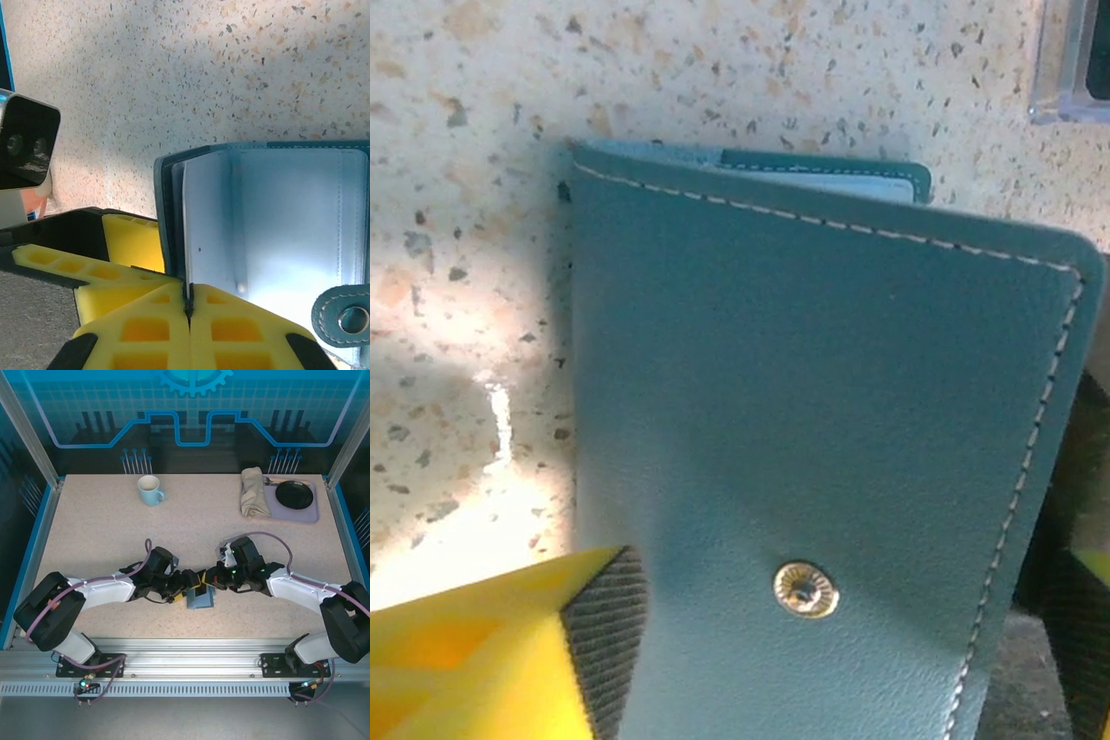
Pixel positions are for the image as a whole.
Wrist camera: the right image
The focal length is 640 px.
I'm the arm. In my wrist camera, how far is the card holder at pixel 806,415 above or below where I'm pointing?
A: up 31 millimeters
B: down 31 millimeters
A
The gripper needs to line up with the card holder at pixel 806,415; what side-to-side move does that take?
left 5 millimeters
